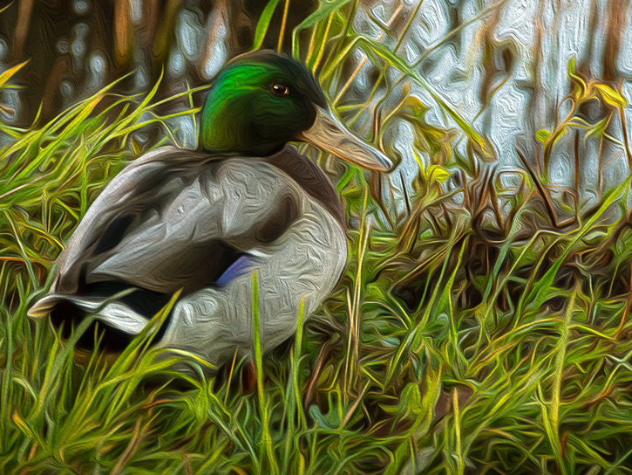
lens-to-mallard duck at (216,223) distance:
69.2 centimeters
